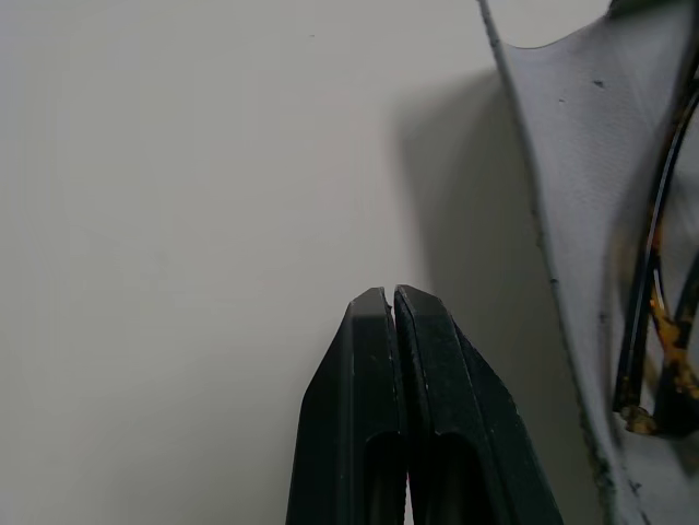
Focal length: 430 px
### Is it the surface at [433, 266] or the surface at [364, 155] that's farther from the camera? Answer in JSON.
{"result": "surface at [364, 155]"}

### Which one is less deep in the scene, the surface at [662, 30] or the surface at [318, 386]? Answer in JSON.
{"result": "surface at [318, 386]"}

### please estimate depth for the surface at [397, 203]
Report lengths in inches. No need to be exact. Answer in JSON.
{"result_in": 6}

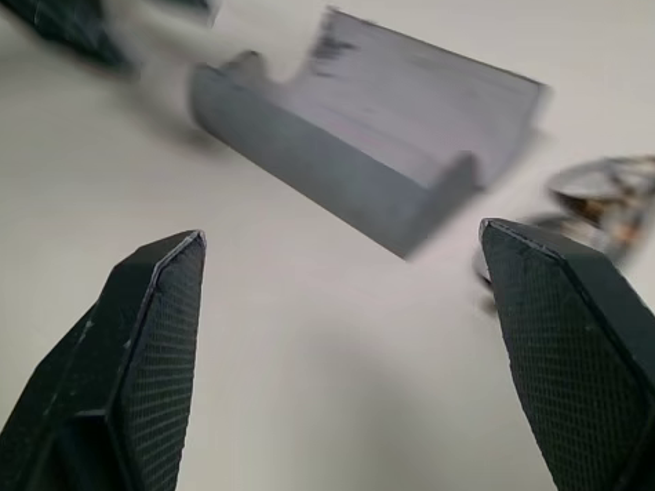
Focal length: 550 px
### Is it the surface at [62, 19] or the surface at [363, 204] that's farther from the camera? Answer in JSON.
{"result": "surface at [363, 204]"}

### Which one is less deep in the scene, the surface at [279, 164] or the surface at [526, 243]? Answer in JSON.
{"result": "surface at [526, 243]"}

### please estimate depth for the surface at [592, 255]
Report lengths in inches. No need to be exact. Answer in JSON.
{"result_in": 3}

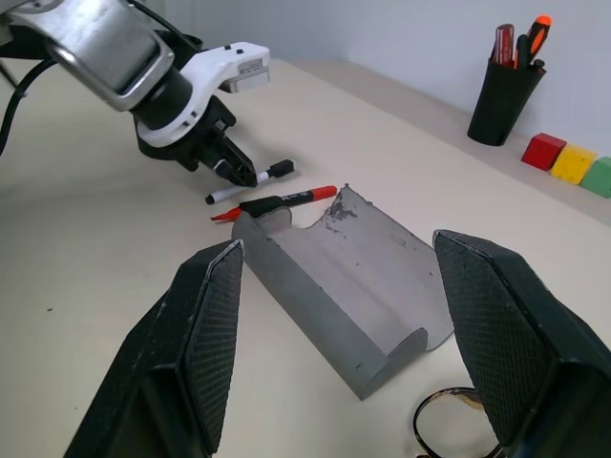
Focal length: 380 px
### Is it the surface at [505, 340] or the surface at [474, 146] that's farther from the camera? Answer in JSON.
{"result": "surface at [474, 146]"}

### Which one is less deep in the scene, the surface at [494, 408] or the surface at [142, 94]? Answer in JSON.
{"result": "surface at [494, 408]"}

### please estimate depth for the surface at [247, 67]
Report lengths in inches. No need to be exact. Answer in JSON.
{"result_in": 12}

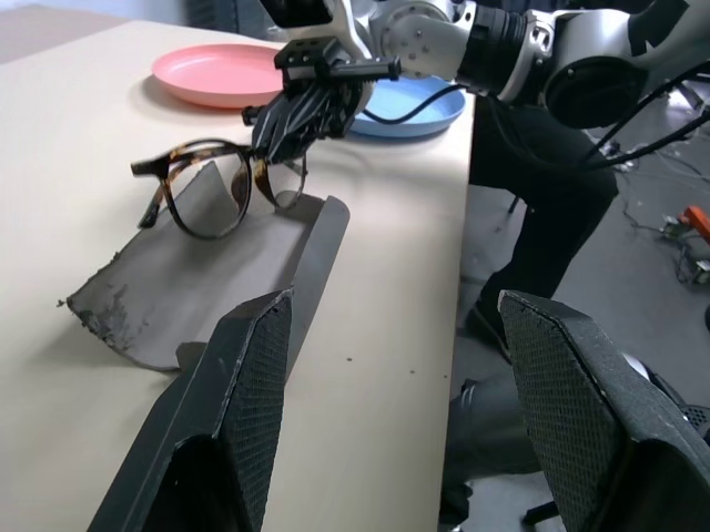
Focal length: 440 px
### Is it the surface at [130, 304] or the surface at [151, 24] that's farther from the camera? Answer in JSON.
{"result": "surface at [151, 24]"}

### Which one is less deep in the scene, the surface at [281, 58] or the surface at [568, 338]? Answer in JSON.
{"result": "surface at [568, 338]"}

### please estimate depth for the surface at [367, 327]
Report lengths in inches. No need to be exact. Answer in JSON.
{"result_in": 11}

